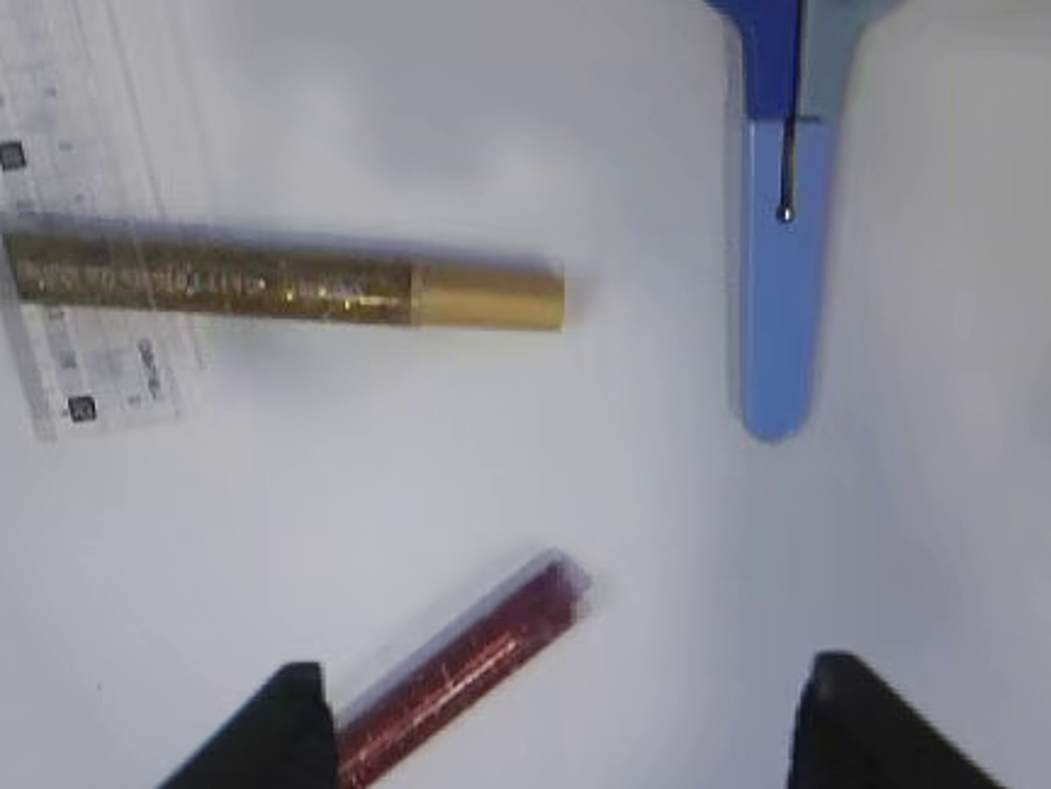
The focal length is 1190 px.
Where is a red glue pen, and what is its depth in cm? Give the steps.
Location: (456, 683)
Opposite edges: (433, 649), (475, 703)
Span in the image = sqrt((475 - 433)**2 + (703 - 649)**2) = 68 px
Real span ~ 1.6 cm
Distance = focal length * real span / span in the image = 1190 * 1.6 / 68 = 28.0 cm
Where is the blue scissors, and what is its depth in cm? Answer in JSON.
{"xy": [779, 144], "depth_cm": 25.3}
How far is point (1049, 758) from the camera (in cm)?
29.8
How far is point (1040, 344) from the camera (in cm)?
27.3
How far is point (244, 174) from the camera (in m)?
0.253
